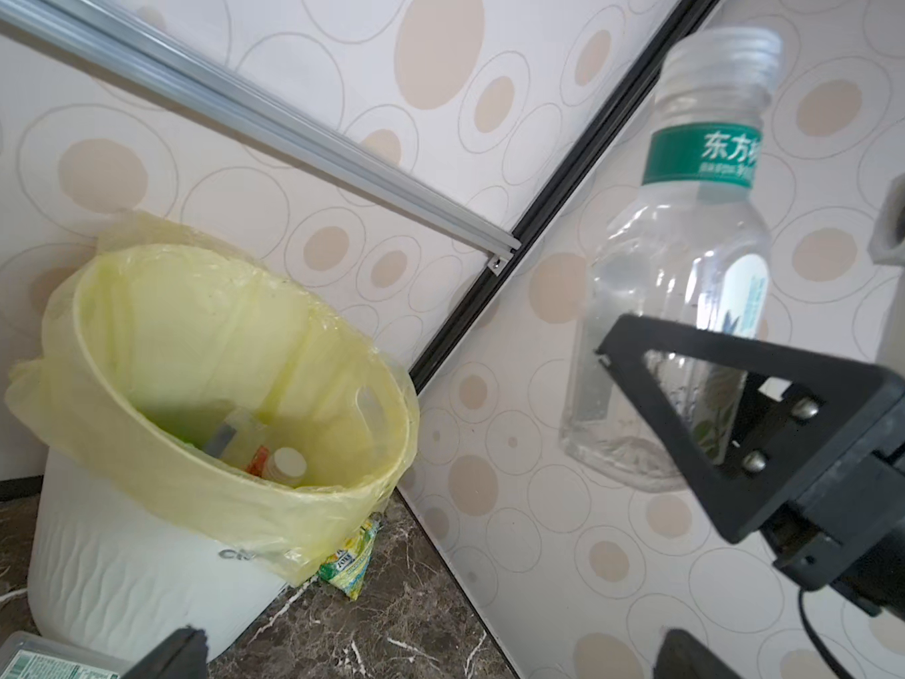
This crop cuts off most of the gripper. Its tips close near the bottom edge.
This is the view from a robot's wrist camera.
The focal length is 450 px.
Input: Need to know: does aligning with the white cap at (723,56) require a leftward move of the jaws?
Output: No.
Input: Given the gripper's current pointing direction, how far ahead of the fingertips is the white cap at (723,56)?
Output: About 0.128m.
